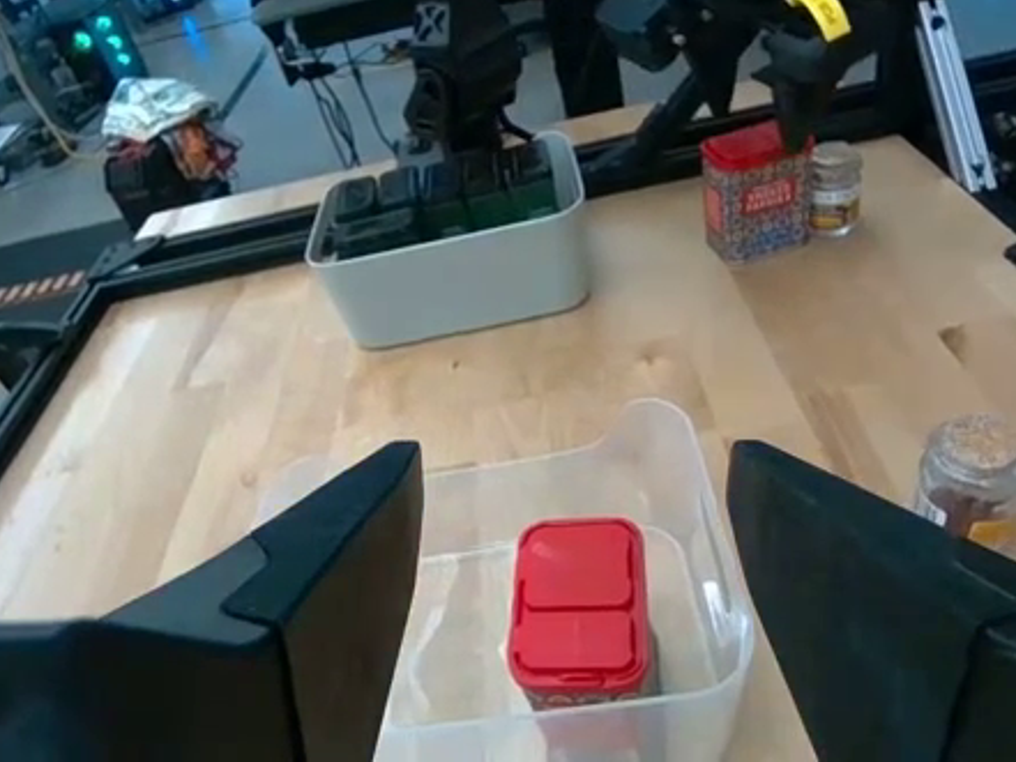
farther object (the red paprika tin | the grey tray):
The grey tray.
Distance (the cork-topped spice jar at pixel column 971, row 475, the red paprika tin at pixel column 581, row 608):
17.9 cm.
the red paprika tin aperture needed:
4.7 cm.
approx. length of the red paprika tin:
6.6 cm.
